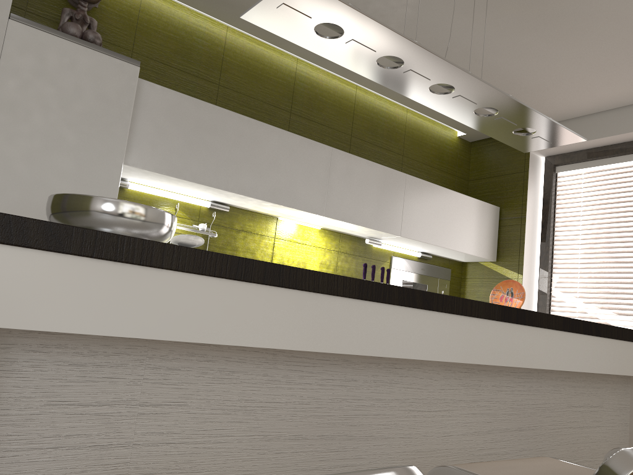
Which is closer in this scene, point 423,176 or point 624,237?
point 624,237

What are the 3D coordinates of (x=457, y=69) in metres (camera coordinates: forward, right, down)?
(2.03, 0.52, -0.62)

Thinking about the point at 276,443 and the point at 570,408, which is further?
the point at 570,408

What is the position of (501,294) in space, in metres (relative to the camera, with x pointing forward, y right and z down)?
(2.69, 0.91, 0.28)

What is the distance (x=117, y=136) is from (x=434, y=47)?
73.8 inches

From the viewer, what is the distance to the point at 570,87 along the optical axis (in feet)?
11.5

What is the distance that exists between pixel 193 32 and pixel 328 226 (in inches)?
55.9

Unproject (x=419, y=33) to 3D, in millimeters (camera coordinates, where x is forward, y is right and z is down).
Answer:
(3073, 577, -1145)

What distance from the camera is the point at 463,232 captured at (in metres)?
4.03

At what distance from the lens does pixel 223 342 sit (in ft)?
3.91

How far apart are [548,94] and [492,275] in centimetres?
140

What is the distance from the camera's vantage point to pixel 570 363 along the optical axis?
204 centimetres

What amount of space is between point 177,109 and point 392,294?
1.73 metres

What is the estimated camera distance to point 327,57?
205 cm

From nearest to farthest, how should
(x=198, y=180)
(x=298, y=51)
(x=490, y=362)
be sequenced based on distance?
(x=490, y=362)
(x=198, y=180)
(x=298, y=51)

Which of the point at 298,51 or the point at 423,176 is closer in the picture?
the point at 298,51

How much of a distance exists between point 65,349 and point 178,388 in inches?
11.2

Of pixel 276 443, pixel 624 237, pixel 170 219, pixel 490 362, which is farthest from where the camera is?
pixel 624 237

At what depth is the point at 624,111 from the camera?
12.1ft

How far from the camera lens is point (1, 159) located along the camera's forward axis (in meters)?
2.14

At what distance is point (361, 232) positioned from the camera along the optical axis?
3.67m

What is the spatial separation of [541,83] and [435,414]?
248 centimetres

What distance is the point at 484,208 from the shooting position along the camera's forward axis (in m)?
4.20
